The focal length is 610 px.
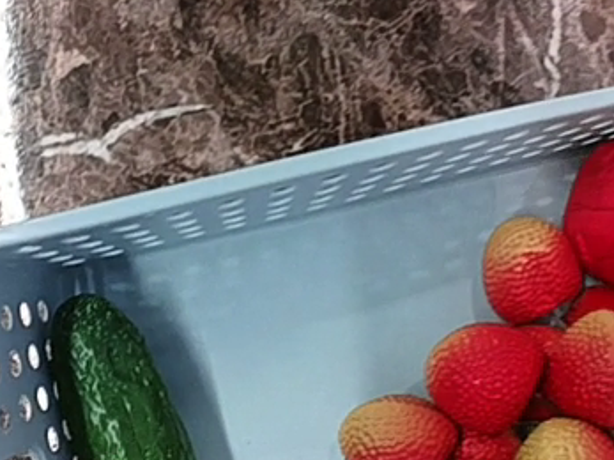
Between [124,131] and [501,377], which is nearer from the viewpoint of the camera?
[501,377]

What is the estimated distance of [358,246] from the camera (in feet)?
0.781

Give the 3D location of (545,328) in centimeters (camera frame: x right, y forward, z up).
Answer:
(8.9, 21.3, -3.7)

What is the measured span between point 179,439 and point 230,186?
9.8cm

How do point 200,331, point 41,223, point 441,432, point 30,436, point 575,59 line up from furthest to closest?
point 575,59 → point 200,331 → point 441,432 → point 30,436 → point 41,223

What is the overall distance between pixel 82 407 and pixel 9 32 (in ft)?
0.532

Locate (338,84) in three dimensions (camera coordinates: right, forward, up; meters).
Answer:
(0.013, 0.245, 0.060)

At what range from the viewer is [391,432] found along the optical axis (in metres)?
0.190

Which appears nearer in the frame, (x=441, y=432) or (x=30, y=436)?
(x=30, y=436)

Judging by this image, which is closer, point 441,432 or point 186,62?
point 441,432

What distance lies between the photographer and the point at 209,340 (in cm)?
22.9

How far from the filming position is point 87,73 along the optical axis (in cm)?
23.4

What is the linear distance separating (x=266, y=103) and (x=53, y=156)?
9.0 cm

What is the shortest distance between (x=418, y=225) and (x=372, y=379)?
6.4cm

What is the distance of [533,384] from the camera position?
18.4cm

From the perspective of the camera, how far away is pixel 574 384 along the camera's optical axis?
0.580 feet

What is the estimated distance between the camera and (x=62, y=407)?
192 mm

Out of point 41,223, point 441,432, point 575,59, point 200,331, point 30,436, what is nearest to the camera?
point 41,223

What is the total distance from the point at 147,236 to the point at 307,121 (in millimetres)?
89

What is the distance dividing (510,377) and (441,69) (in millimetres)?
134

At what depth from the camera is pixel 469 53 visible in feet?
0.829

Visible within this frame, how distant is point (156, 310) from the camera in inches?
8.96

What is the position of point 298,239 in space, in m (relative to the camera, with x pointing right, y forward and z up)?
(-0.003, 0.236, -0.004)
